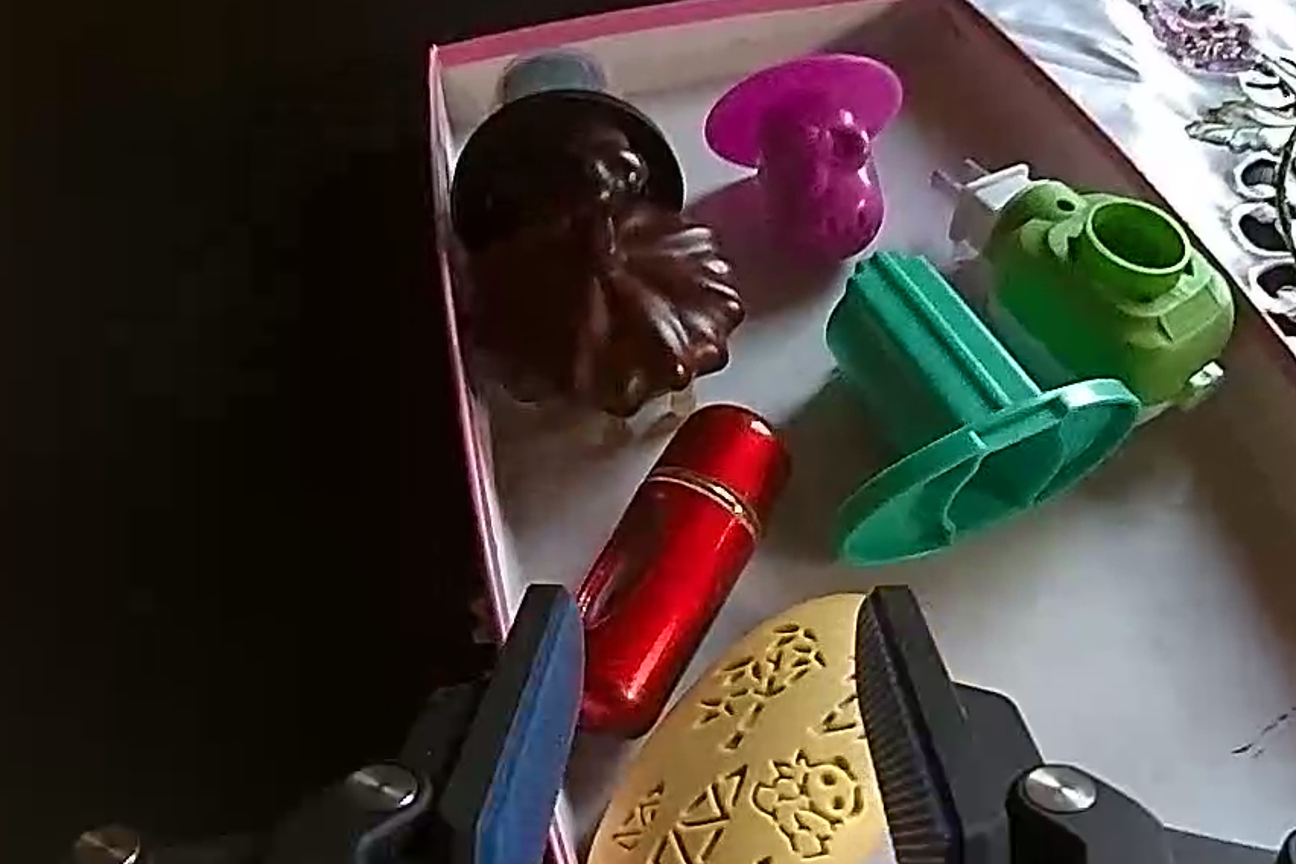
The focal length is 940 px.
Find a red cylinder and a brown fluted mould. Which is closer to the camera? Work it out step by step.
Red cylinder: pixel (686, 563), depth ≈ 17.2 cm
Brown fluted mould: pixel (603, 289), depth ≈ 19.8 cm
Comparison: 17.2 < 19.8
Closer to the camera: red cylinder
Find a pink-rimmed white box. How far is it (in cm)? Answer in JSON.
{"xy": [1165, 639], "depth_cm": 18.1}
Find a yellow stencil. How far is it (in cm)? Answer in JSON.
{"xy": [755, 784], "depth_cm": 13.7}
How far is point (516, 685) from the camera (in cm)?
9.4
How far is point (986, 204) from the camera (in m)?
0.235
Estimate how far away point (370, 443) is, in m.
0.219
